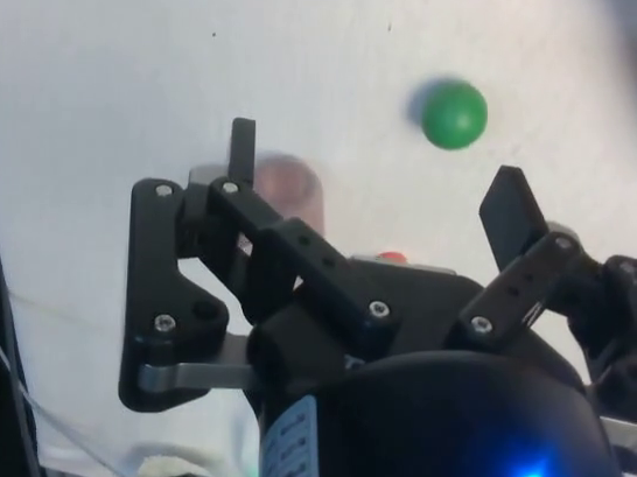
(1) How wide is the green ball from the gripper's point of view?
1: 0.101 meters
2: 0.041 meters
3: 0.159 meters
4: 0.064 meters
Solution: 2: 0.041 meters
